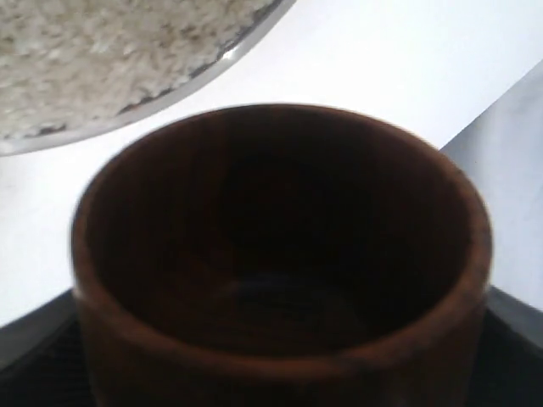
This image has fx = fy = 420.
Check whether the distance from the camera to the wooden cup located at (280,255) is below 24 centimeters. yes
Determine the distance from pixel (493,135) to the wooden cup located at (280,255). ~65 centimeters
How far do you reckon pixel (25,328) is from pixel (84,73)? Best guess: 8 centimeters.
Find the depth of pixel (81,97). 13 centimeters, roughly.
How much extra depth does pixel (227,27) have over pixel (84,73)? My estimate is 2 centimeters.
